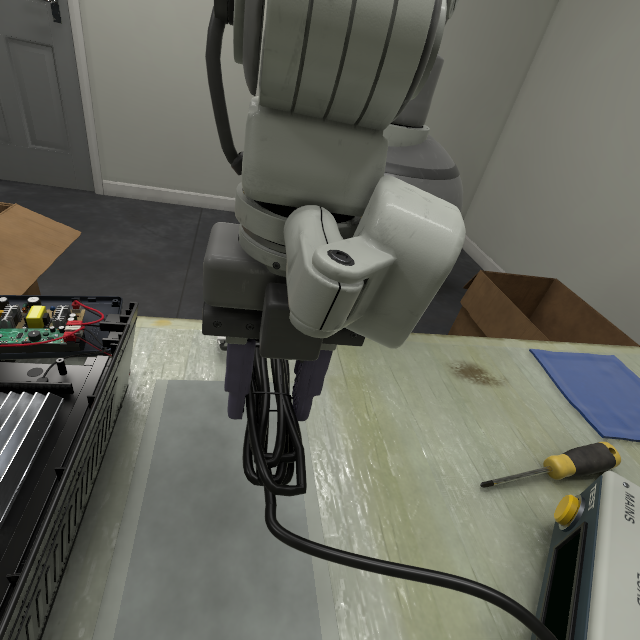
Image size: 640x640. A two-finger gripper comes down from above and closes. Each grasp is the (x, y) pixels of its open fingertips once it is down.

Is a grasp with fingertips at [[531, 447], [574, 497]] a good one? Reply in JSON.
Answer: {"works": true}

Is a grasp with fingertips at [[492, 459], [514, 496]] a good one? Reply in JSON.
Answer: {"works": false, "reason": "off_balance"}

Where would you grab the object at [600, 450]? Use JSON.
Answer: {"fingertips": [[533, 455], [561, 490]]}

